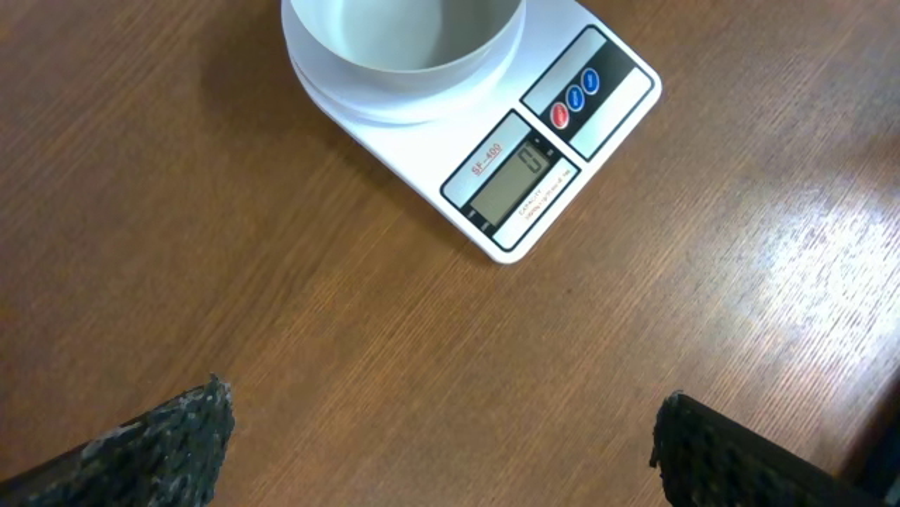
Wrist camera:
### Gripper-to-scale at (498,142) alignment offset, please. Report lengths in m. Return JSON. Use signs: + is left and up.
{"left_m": -0.029, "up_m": 0.012}

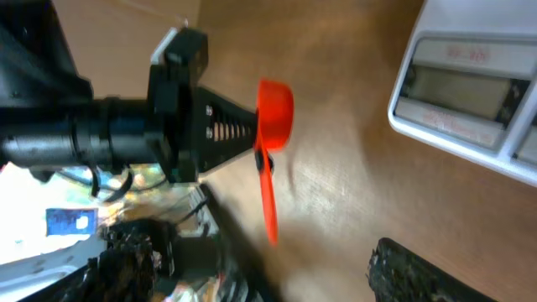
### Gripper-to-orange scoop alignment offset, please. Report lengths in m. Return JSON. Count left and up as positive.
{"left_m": -0.006, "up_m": 0.022}

